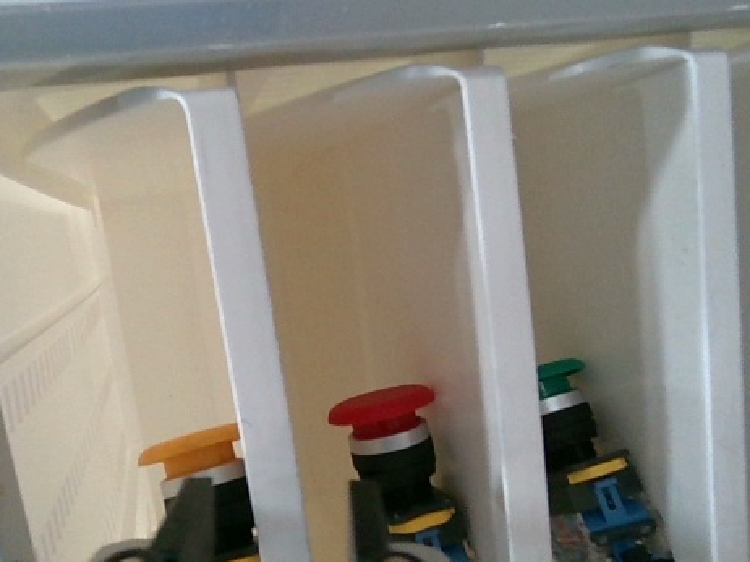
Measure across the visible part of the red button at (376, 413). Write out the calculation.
Physical size ≈ 3.6 cm
Endpoints: (330, 423), (433, 401)
Size in the image = √((433 - 330)² + (423 - 401)²) = 105 px
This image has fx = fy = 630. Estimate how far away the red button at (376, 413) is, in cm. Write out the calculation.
Depth = focal length · physical size / size in the image = 630 · 3.6 / 105 = 21.6 cm
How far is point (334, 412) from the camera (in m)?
0.219
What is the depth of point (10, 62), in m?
0.121
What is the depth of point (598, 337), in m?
0.230
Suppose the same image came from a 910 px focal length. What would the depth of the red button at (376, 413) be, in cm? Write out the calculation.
Depth = focal length · physical size / size in the image = 910 · 3.6 / 105 = 31.2 cm
